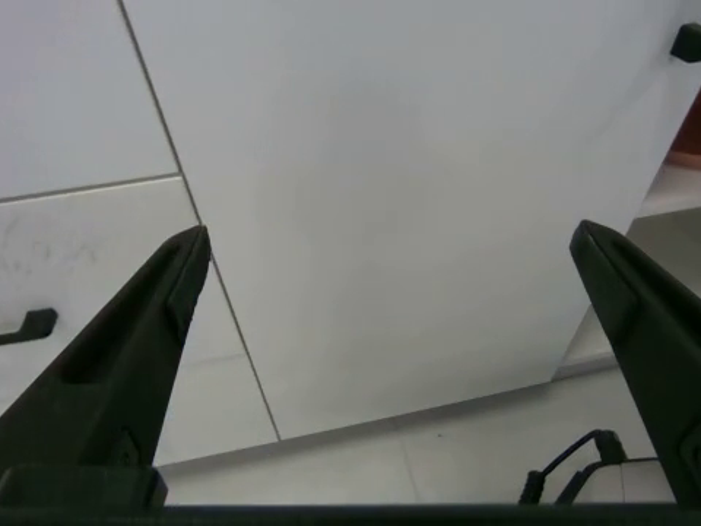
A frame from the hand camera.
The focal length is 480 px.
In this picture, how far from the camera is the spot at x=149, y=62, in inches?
I'd say 9.6 inches.
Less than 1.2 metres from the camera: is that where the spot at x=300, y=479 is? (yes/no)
Yes
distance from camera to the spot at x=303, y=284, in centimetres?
About 39.4 centimetres from the camera.
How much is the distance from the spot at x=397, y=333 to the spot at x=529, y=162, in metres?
Best guess: 0.212 metres.
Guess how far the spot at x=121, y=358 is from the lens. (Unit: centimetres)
Approximately 8.4 centimetres.
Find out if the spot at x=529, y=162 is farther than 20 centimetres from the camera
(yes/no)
Yes
